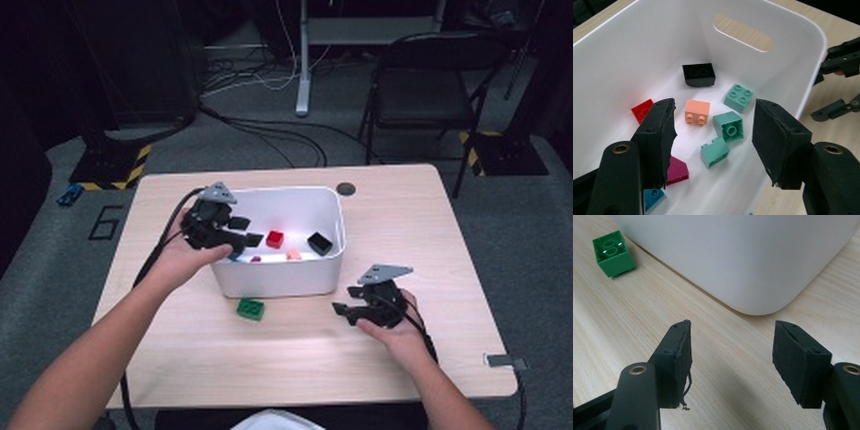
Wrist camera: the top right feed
1. the black brick at pixel (699, 74) broader than 2 cm
yes
2. What's the distance from my viewpoint to the red brick at pixel (641, 109)?
27.9 cm
3. From where this photo was taken, how far away is the black brick at pixel (699, 74)?
31.0 cm
